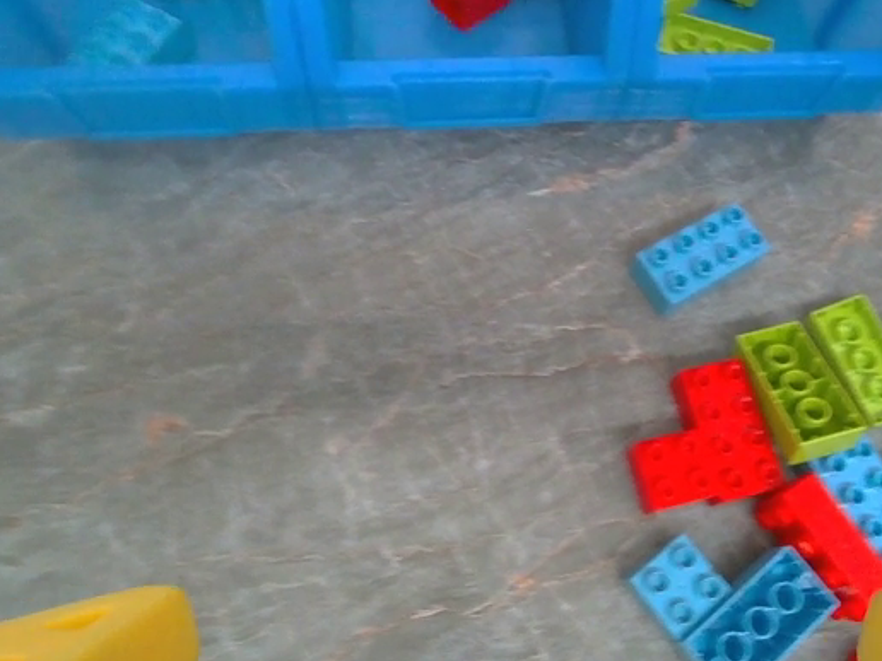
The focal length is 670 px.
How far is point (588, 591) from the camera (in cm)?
30.2
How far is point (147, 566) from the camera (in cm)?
29.0
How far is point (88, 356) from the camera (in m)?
0.32
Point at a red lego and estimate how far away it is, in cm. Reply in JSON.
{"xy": [802, 514], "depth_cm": 28.9}
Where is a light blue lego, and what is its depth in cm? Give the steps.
Pixel: (715, 248)
Opposite edges: (642, 289), (752, 225)
Size in pixels = sqrt((752 - 642)^2 + (289 - 225)^2) = 127 px
Physical size: about 6.8 cm
Depth = focal length * physical size / size in pixels = 670 * 6.8 / 127 = 35.9 cm
